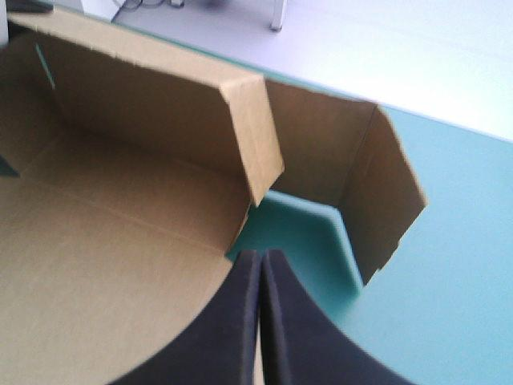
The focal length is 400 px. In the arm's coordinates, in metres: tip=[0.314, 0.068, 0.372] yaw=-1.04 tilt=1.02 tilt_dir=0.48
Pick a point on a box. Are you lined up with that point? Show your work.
Box: at (139, 147)
Spot straight below the gripper: below the image
Gap right in the image ≈ -0.131 m
Gap up in the image ≈ 0.291 m
Image right, in the arm's axes = (cos(yaw), sin(yaw)) = (cos(-1.04), sin(-1.04)) = (0.506, -0.862)
Image up, in the arm's axes = (-sin(yaw), cos(yaw)) = (0.862, 0.506)
Move = gap right * image right + gap up * image up = -0.131 * (0.506, -0.862) + 0.291 * (0.862, 0.506) = (0.185, 0.260) m
New position = tip + move = (0.314, 0.068) + (0.185, 0.260) = (0.499, 0.328) m
Distance to move = sqrt(0.185^2 + 0.260^2) = 0.319 m
Lined up (within 0.02 m)? 0.319 >= 0.02, so no
